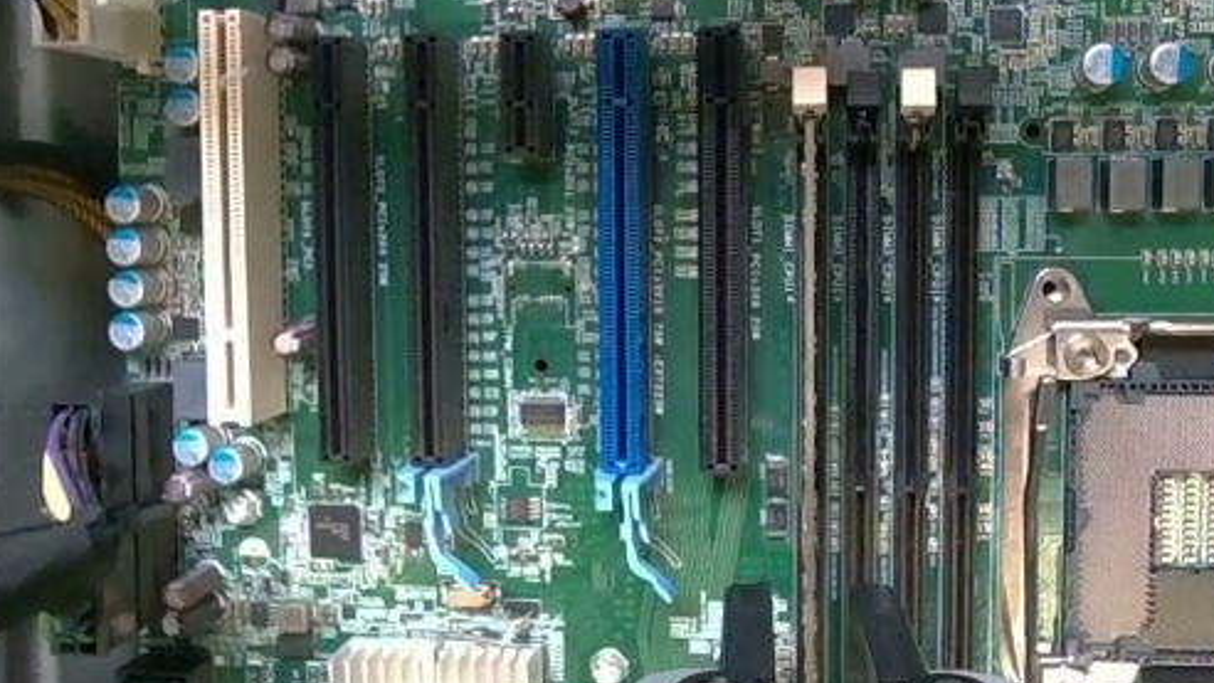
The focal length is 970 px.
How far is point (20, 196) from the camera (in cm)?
19.7
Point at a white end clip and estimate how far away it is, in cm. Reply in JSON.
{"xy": [810, 87], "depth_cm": 18.2}
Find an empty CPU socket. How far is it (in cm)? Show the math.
Pixel: (1183, 516)
Edges: (1193, 662), (1201, 381)
Span in the image = sqrt((1201 - 1193)^2 + (662 - 381)^2) = 281 px
True span: about 5.8 cm
Distance from the camera = focal length * true span / span in the image = 970 * 5.8 / 281 = 20.0 cm
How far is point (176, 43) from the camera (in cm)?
21.1
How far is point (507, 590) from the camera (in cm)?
21.2
